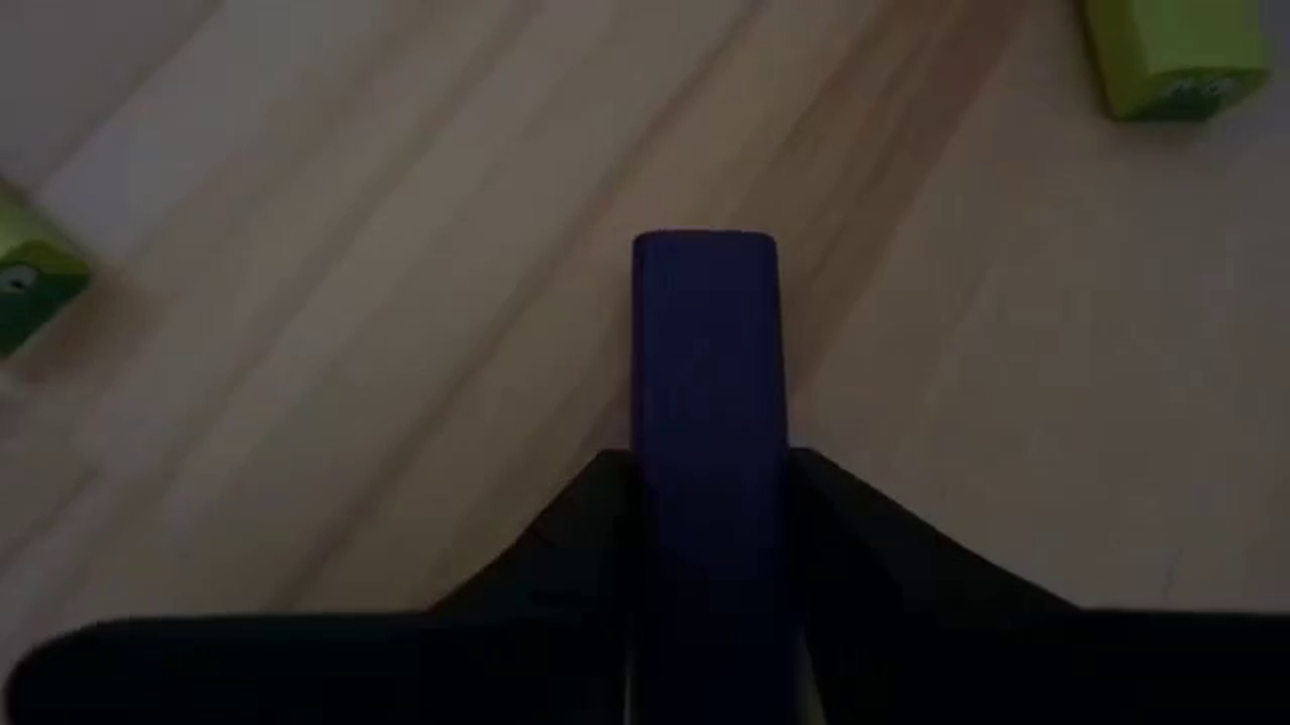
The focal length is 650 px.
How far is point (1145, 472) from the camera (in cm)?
10.4
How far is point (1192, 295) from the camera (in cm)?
11.1
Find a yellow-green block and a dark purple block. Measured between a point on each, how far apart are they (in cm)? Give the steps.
Yellow-green block: pixel (1180, 49), depth: about 11.4 cm
Dark purple block: pixel (710, 429), depth: about 9.5 cm
Difference in the image plane: about 10.7 cm
Depth difference = 11.4 - 9.5 = 1.9 cm
Distance = sqrt(difference in the image plane^2 + depth difference^2) = sqrt(10.7^2 + 1.9^2) = 10.9 cm
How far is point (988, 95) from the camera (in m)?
0.118
